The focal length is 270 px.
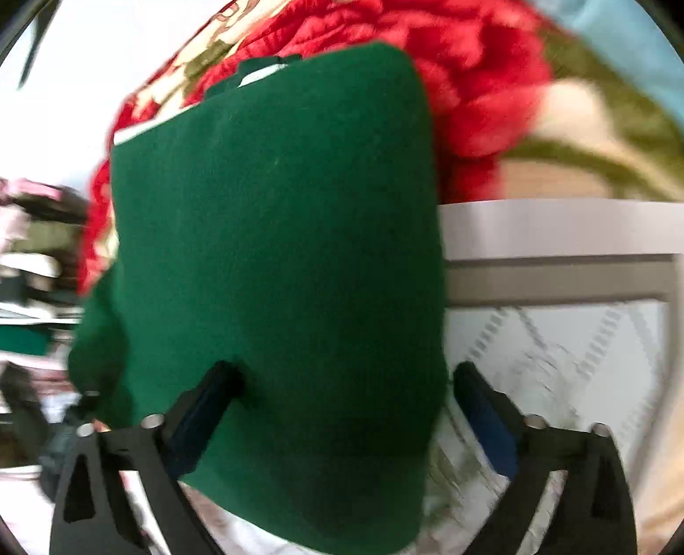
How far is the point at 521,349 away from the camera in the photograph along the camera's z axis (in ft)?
0.39

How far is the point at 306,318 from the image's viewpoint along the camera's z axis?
10.4 centimetres

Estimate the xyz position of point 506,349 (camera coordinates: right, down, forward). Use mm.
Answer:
(86, 38, 123)

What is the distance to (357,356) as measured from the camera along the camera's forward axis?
10.2 cm

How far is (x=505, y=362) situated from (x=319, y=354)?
9.8 cm

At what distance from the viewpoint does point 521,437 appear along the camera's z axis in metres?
0.06

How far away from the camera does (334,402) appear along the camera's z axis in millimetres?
104

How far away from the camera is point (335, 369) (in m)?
0.10

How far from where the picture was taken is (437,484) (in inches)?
5.04

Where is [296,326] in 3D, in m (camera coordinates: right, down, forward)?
(-0.018, 0.019, 0.105)

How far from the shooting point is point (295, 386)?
0.11m

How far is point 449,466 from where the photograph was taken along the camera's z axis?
0.13 m

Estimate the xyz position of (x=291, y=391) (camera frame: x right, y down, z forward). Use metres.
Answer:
(-0.021, 0.047, 0.107)
